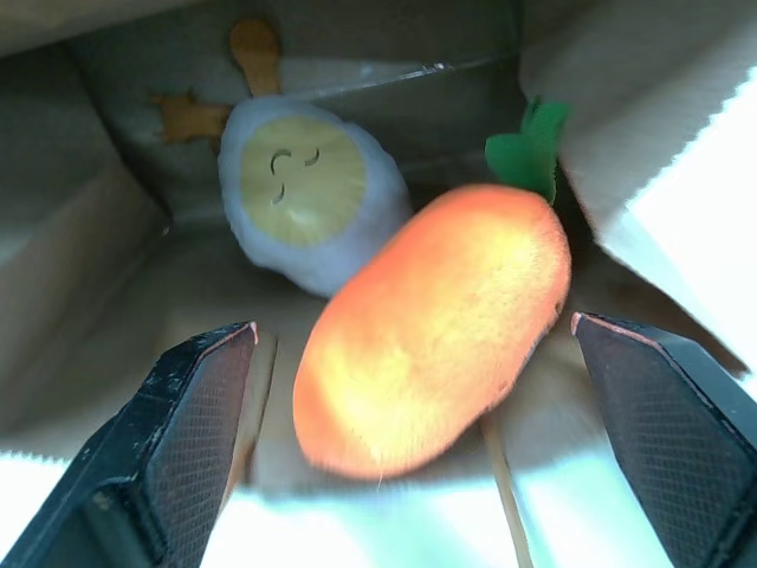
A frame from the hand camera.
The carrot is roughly 4.9 cm across.
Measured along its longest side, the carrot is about 8.6 cm.
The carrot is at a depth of 10.5 cm.
